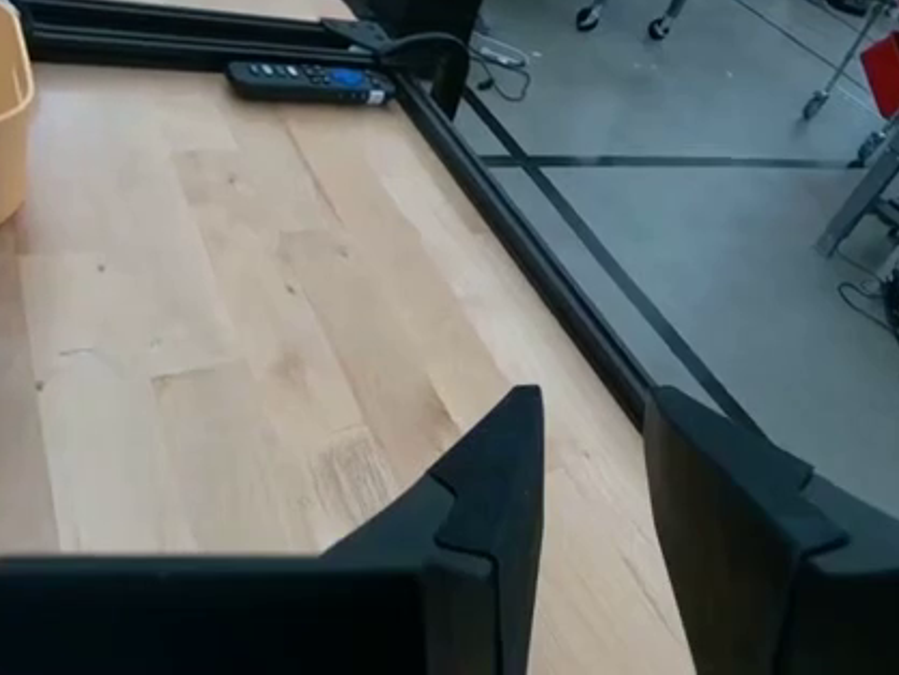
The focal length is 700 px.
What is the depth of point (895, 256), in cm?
292.8
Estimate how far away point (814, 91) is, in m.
4.36
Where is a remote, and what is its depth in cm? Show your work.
Location: (293, 82)
Edge pixels: (228, 79), (391, 88)
Size in pixels = sqrt((391 - 228)^2 + (88 - 79)^2) = 163 px
Actual size: about 13.5 cm
Distance = focal length * actual size / size in pixels = 700 * 13.5 / 163 = 58.0 cm
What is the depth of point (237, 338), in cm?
37.9
